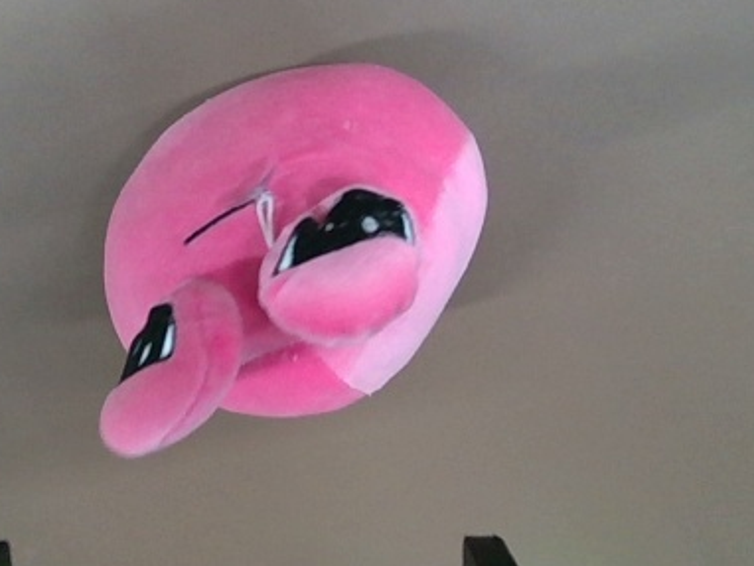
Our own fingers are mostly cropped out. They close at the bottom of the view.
> What is the projected distance from the fingertips to the pink toy at pixel <293, 235> along the approach direction in metres?
0.100
> Determine the lateral and vertical displacement of the end effector required to align it with the pink toy at pixel <293, 235> in the gripper's frame. Measure in metres. Count left and up as positive.
(-0.013, +0.061)
